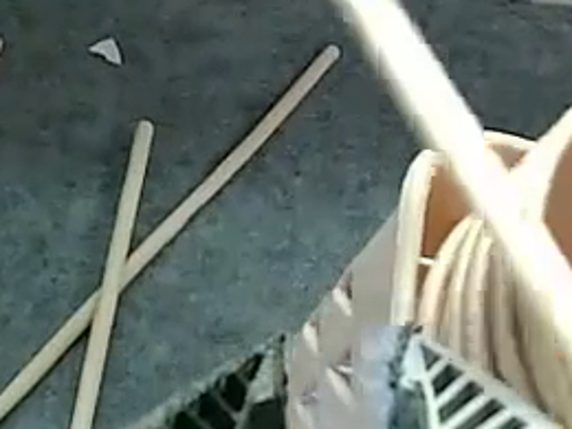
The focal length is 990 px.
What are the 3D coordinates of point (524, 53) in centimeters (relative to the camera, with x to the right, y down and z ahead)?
(9.8, -6.6, 40.2)

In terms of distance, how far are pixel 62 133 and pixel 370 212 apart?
10.7cm

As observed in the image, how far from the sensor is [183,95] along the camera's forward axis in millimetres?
354

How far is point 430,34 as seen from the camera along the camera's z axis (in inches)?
15.58

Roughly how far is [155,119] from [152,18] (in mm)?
46

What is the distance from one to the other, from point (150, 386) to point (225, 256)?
51 millimetres

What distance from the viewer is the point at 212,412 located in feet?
0.383

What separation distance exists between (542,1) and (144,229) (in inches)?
8.11

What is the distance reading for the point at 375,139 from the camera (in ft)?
1.189

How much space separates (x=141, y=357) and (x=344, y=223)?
8.5cm

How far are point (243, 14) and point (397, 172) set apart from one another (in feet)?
0.283

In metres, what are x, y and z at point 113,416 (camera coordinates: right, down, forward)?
(-0.049, 0.058, 0.288)

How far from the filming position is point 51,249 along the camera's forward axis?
312 mm

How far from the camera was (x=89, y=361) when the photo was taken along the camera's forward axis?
0.964ft

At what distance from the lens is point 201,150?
1.126 feet

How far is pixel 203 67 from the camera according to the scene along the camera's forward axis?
0.363 meters

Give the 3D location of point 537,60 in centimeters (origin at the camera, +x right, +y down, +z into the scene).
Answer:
(10.3, -6.3, 40.1)

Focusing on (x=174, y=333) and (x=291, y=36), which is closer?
(x=174, y=333)

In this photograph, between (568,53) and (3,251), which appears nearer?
(3,251)

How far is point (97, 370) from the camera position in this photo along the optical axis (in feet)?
0.962

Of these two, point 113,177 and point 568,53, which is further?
point 568,53
